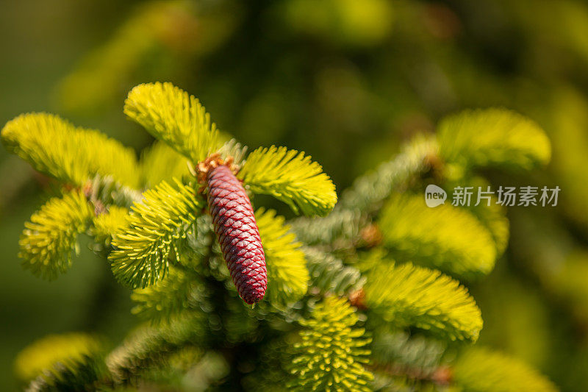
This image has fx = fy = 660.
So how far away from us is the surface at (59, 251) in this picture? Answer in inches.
9.7 in

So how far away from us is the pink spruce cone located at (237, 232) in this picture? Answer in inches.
9.1 in

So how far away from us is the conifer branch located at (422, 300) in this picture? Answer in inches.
10.3 in

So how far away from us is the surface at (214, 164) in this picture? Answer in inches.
10.1 in

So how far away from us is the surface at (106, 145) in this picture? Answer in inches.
11.1 in

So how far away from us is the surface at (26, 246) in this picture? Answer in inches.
9.5 in

